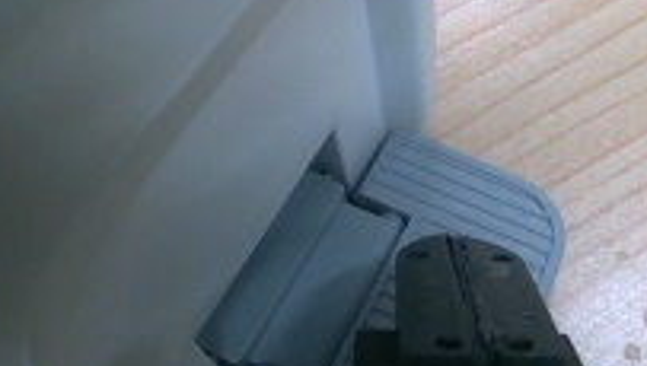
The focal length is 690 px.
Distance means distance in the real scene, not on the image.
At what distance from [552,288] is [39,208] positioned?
91mm

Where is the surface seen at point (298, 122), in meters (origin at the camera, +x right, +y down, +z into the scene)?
(-0.003, -0.009, 0.104)

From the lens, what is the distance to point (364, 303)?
112 millimetres

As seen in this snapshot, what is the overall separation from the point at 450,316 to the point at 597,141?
8.2 cm

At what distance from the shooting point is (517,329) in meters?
0.08

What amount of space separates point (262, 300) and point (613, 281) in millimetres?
66

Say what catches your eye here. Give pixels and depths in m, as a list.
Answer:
- grey pedal (473, 202): 0.128 m

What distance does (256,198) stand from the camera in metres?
0.10

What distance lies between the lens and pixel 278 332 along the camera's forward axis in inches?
4.35

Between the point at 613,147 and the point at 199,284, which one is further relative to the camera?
the point at 613,147

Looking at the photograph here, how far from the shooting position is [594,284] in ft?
0.42

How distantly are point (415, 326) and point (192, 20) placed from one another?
0.04 m

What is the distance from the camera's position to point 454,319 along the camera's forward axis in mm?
80

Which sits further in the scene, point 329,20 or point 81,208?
point 329,20

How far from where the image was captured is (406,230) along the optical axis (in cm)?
12.7

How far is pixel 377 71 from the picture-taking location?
124 millimetres

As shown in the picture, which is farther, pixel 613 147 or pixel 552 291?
pixel 613 147

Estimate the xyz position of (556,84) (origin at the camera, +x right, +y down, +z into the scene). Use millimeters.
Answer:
(53, -22, 157)
